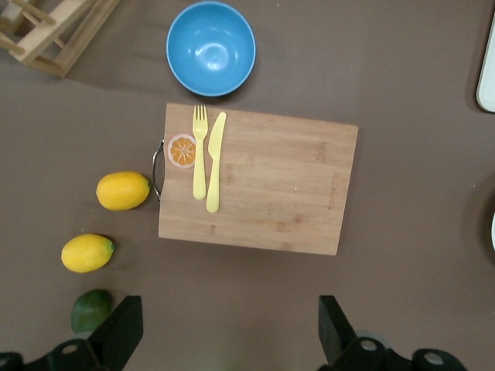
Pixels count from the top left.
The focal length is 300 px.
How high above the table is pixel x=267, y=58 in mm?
approximately 0mm

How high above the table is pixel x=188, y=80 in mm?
approximately 34mm

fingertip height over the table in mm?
approximately 383mm

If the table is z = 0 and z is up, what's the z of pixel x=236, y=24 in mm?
approximately 37mm

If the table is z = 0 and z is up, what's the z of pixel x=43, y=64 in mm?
approximately 50mm

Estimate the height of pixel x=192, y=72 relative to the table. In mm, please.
approximately 22mm

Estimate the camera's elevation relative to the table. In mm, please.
approximately 534mm

